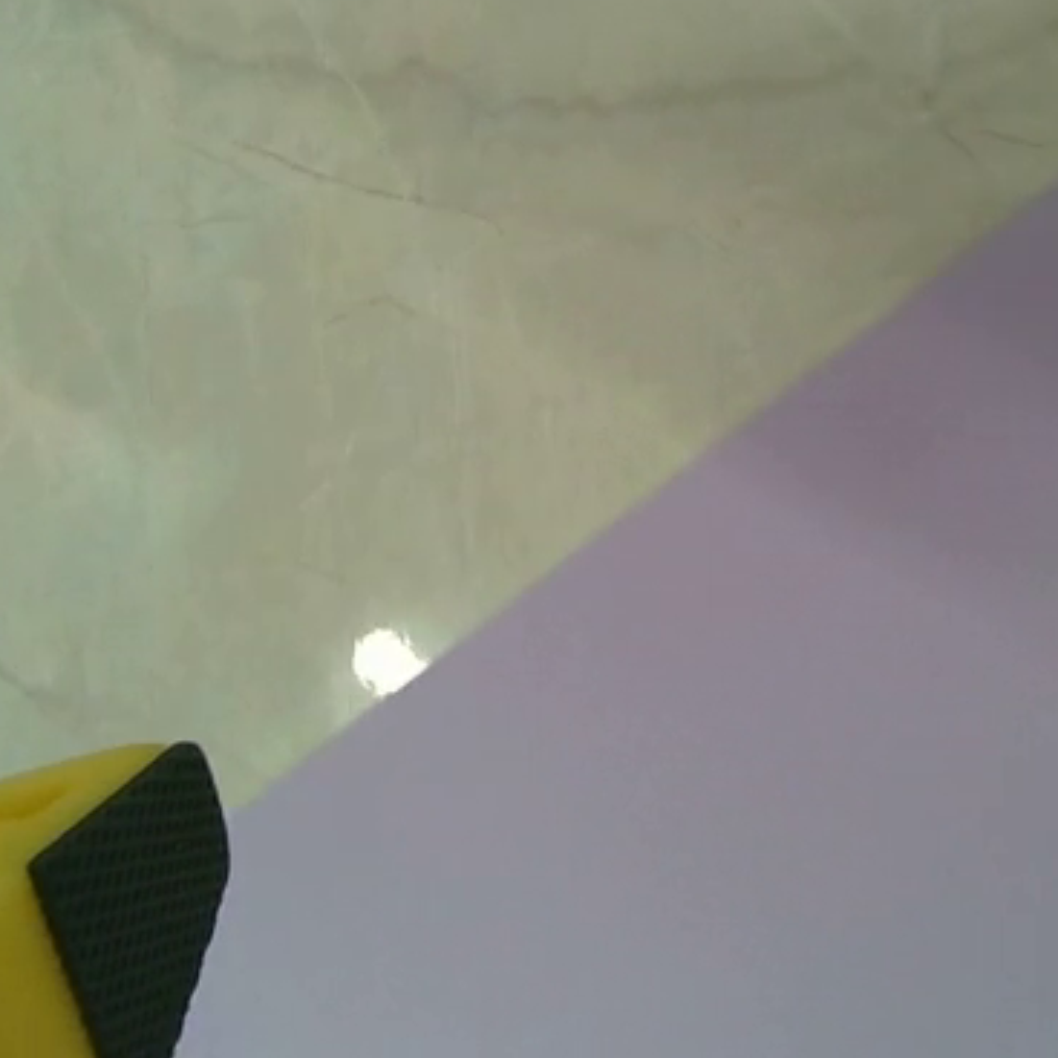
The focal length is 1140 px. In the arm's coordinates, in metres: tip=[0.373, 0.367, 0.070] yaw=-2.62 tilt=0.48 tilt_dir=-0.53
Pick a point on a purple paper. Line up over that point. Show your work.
Purple paper: at (825, 771)
Going straight down, the gripper lands at: (815, 625)
Error right in the image ≈ 0.002 m
Error up in the image ≈ -0.019 m
Image right, in the arm's axes = (cos(yaw), sin(yaw)) = (cos(-2.62), sin(-2.62)) = (-0.867, -0.498)
Image up, in the arm's axes = (-sin(yaw), cos(yaw)) = (0.498, -0.867)
Move = error right × image right + error up × image up = 0.002 × (-0.867, -0.498) + (-0.019) × (0.498, -0.867) = (-0.011, 0.015) m
Target = tip + move = (0.373, 0.367) + (-0.011, 0.015) = (0.362, 0.382) m
Distance to move = √((-0.011)² + 0.015²) = 0.019 m
Lined up to begin with (within 0.02 m)? 0.019 < 0.02, so yes
